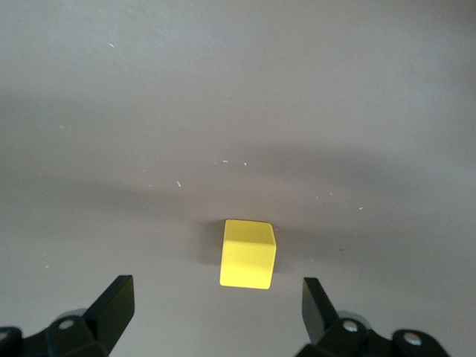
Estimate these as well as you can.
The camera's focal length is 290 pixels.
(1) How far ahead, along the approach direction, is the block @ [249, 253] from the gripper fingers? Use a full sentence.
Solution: The block @ [249, 253] lies ahead of the gripper tips, along the gripper axis, by 0.102 meters.
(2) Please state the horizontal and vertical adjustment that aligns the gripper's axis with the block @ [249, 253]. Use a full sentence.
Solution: To line the gripper up with the block @ [249, 253] in its own frame, it should move 0.021 meters right and 0.022 meters down.
